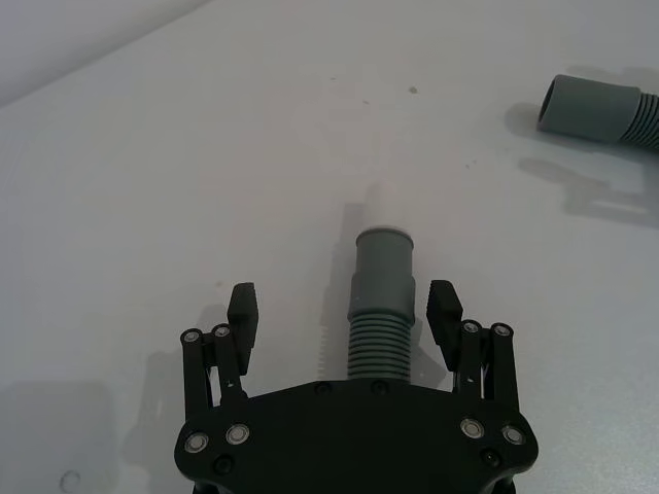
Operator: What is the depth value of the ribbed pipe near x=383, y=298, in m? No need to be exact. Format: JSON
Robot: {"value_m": 0.15}
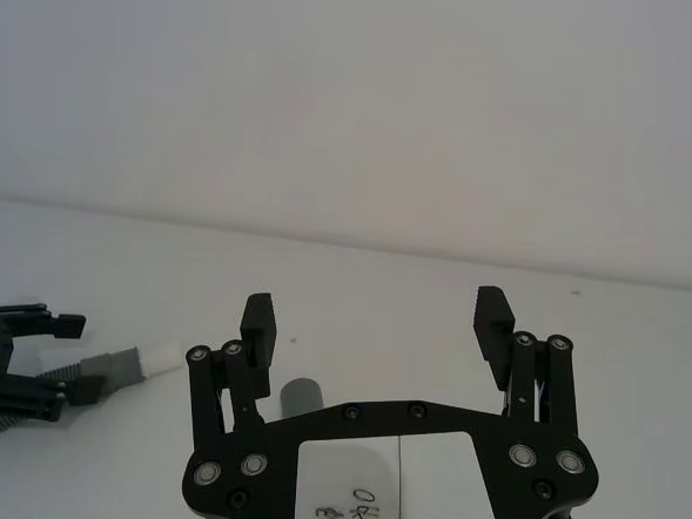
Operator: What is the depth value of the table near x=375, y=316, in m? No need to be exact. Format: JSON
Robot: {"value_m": 0.40}
